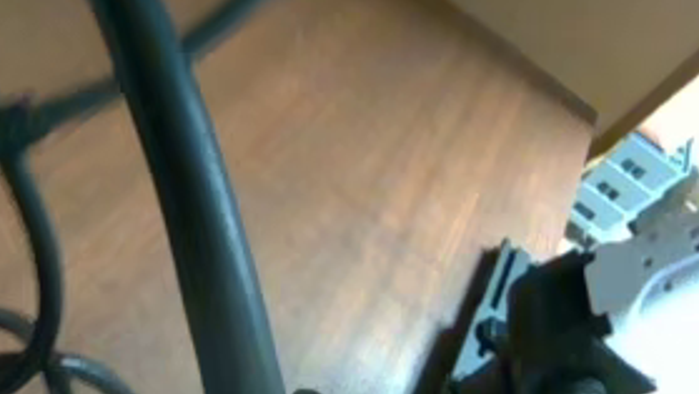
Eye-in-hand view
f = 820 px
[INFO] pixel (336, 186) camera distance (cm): 69.3
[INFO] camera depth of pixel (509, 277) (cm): 70.4
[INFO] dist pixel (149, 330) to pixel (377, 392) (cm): 16.9
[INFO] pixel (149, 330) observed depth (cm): 51.8
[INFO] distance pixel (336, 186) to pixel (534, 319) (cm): 24.7
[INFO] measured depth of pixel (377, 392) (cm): 58.4
